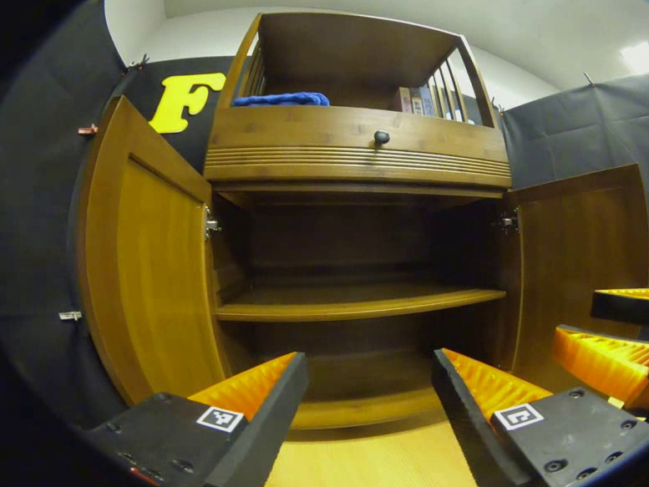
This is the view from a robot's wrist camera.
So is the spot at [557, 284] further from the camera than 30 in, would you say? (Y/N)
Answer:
N
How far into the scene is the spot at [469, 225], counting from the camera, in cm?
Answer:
57.4 cm
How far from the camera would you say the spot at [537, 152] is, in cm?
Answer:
90.2 cm
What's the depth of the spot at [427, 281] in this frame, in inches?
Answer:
27.1 in
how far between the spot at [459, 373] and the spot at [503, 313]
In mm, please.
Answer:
471 mm
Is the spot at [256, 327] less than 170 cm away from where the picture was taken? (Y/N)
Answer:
Y
